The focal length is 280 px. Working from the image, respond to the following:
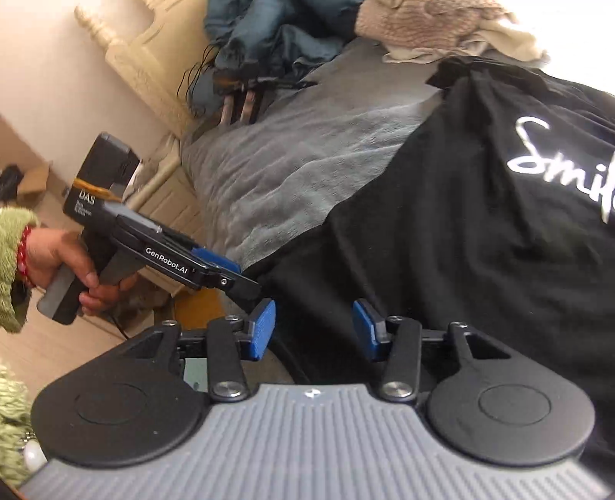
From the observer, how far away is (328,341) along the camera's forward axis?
217 mm

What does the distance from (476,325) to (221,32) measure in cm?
100.9

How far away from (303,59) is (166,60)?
594mm

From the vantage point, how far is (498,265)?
0.573 feet

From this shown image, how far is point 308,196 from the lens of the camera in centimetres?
33.9

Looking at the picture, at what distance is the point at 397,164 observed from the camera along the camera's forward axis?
27.7cm

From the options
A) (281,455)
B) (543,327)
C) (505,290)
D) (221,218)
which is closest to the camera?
(281,455)

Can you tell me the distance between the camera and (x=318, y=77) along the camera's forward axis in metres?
0.603

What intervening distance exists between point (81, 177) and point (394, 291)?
25.9 centimetres

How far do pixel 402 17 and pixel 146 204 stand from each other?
3.032 feet

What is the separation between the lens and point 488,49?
1.142 ft

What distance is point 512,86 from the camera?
242 mm

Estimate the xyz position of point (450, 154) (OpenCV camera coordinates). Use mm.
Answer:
(137, -82, 253)

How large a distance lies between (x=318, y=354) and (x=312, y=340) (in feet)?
0.046

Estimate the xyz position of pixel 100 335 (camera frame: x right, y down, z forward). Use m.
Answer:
(-0.719, 0.336, 0.756)

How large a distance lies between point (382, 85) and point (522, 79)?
25.5 centimetres

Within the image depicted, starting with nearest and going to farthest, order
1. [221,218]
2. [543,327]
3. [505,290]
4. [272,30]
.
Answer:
[543,327], [505,290], [221,218], [272,30]

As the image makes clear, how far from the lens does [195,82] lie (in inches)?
32.46

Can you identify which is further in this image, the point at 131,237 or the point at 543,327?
the point at 131,237

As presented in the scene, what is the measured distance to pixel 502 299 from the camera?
0.161 metres

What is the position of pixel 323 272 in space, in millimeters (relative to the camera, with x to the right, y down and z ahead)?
(11, 31, 258)

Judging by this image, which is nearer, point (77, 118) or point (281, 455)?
point (281, 455)

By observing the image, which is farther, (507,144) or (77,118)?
(77,118)
